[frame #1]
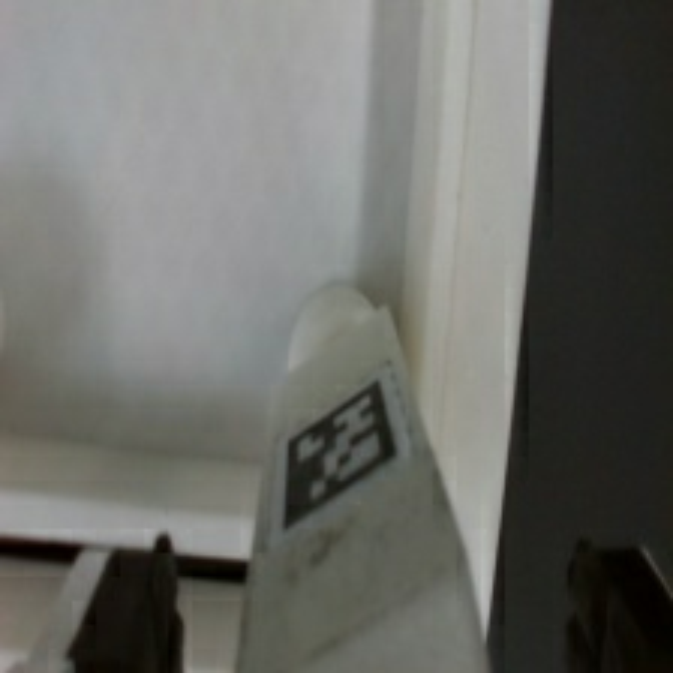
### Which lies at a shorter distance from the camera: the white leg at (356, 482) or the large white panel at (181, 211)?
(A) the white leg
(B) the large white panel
A

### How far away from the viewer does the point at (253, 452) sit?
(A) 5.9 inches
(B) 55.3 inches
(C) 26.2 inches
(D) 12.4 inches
A

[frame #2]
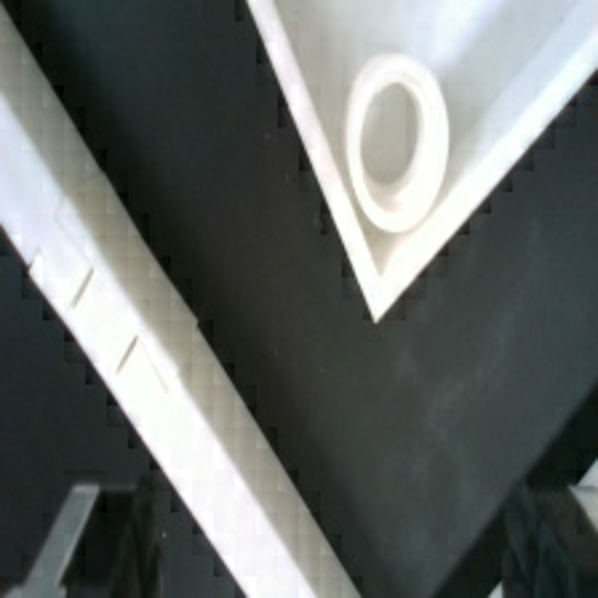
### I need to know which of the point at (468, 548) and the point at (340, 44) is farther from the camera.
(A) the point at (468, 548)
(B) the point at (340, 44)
A

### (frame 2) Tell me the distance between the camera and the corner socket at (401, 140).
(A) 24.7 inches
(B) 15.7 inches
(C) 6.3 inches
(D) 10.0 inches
C

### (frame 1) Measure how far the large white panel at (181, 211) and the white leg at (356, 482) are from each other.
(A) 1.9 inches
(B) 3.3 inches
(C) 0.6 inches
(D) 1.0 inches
B

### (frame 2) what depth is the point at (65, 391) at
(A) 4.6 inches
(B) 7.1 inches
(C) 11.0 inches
B

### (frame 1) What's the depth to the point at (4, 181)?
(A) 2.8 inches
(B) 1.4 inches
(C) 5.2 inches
C

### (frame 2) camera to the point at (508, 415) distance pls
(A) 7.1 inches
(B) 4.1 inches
A

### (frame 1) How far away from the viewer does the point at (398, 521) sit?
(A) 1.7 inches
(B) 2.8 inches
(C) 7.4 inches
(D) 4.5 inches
B

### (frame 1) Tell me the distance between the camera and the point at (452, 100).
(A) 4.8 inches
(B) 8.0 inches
A

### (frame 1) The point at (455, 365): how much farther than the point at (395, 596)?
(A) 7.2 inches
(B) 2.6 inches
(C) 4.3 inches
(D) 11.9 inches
B

